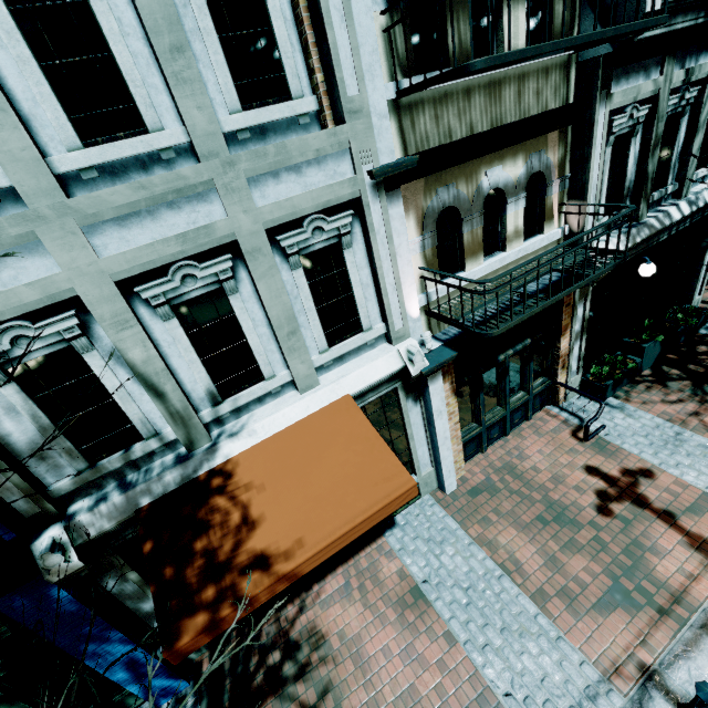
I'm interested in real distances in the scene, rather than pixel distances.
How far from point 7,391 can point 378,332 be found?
14.3ft

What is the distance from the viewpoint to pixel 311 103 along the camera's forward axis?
13.6 ft

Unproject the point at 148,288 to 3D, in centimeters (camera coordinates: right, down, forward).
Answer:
(-215, -69, 371)

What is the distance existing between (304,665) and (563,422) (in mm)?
7054

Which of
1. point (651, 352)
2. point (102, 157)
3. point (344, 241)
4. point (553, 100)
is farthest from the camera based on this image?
point (651, 352)

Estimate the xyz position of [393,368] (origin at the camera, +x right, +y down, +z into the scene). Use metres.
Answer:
(0.60, 0.23, 5.39)

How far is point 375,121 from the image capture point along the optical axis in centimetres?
423

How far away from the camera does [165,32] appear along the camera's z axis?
128 inches

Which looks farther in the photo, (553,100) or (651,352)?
(651,352)

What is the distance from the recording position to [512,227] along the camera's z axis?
243 inches

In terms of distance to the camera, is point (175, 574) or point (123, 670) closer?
point (175, 574)

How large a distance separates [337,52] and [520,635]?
7.87 meters

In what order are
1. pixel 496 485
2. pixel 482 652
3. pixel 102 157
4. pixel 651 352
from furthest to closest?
pixel 651 352 > pixel 496 485 > pixel 482 652 > pixel 102 157

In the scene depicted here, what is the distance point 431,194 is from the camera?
5156 mm

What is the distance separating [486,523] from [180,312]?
6.37 meters

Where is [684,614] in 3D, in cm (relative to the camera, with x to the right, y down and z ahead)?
(463, 366, 497)

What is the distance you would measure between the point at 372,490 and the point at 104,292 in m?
3.56

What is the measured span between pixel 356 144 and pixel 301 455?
12.7 feet

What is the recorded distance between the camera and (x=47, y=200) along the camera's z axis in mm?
3279

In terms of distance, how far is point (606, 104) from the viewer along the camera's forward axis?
5.66m

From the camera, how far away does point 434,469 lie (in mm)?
7262

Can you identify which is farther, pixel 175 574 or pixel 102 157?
pixel 175 574

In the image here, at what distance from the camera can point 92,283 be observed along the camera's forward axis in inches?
134
